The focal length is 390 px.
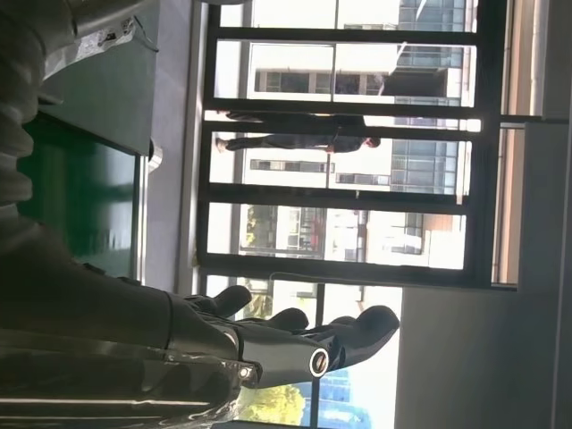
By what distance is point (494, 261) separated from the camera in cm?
260.8

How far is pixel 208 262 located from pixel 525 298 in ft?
7.21

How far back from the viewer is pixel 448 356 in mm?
2551

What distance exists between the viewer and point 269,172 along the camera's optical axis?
9.728 feet

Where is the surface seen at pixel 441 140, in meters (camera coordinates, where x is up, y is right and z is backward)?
(0.528, 1.111, -2.727)

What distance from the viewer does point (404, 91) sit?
2830 mm

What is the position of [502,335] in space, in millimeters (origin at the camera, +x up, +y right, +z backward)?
(-796, 1426, -2468)

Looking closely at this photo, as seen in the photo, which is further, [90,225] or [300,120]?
[300,120]

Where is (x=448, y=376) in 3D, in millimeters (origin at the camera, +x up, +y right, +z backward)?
(-1095, 1095, -2539)

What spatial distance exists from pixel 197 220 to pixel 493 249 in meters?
2.14

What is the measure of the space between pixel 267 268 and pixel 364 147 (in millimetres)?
1147

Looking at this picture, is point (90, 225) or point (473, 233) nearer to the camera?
point (90, 225)

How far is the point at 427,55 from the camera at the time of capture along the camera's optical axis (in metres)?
2.80

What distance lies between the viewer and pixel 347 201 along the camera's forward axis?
280.8 cm

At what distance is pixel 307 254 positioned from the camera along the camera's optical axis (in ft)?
9.35

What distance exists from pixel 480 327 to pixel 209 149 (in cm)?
231.0

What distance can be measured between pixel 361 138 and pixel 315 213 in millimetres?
651

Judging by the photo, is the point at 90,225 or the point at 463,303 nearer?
the point at 90,225

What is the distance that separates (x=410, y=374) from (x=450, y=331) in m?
0.41

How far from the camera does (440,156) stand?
2.72 metres

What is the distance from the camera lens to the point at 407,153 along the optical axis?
2.77 meters
